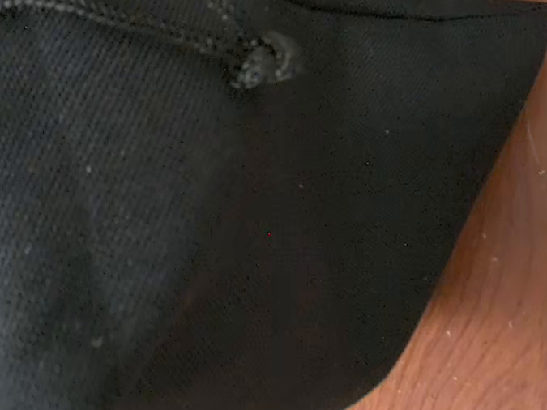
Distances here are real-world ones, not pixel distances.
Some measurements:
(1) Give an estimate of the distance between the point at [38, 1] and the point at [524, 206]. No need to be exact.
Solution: about 207 millimeters
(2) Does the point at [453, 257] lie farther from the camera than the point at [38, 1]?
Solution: yes
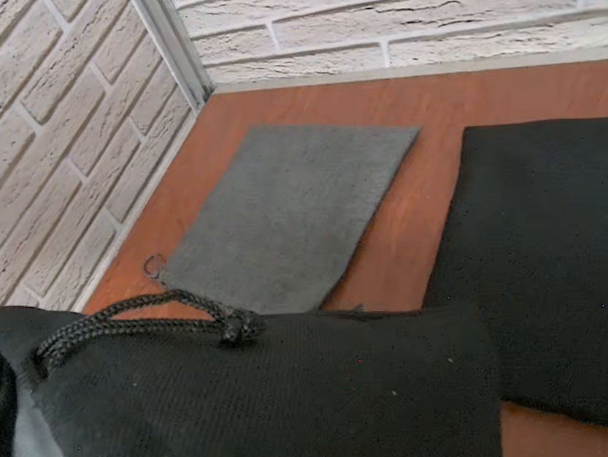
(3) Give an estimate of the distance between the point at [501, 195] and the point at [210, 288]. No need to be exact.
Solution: about 270 millimeters
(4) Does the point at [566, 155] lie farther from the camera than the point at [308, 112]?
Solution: no
